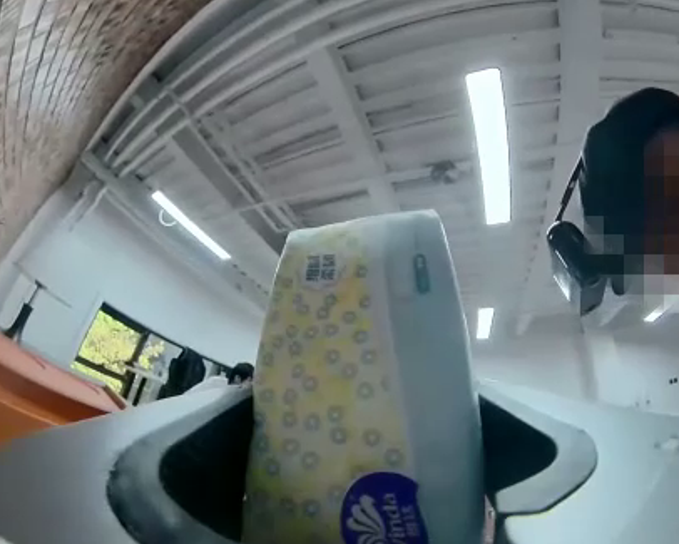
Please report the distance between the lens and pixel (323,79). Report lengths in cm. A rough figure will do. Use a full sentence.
From where the picture was taken, pixel (323,79) is about 142 cm away.

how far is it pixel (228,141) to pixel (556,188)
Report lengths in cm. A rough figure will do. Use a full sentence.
The distance separating pixel (228,141) and pixel (556,188) is roughly 305 cm.

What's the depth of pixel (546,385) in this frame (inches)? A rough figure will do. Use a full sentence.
The camera sees pixel (546,385) at a depth of 118 in.

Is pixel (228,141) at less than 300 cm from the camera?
Yes

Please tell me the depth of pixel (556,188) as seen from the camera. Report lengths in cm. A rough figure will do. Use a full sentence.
In camera coordinates, pixel (556,188) has a depth of 174 cm.

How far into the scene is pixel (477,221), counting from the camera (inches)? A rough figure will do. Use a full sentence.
Pixel (477,221) lies at roughly 92 in from the camera.

